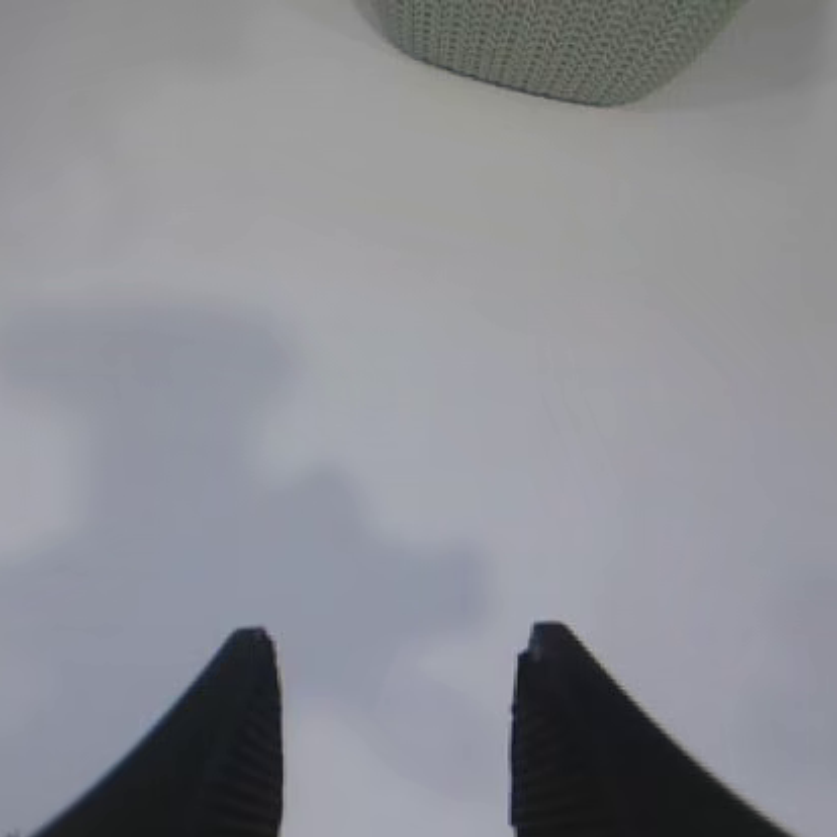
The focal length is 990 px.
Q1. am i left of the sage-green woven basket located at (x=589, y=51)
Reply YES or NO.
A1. YES

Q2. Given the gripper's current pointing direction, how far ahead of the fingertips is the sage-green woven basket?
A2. 27.6 centimetres

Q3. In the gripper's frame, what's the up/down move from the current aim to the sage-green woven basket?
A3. up 5.5 centimetres

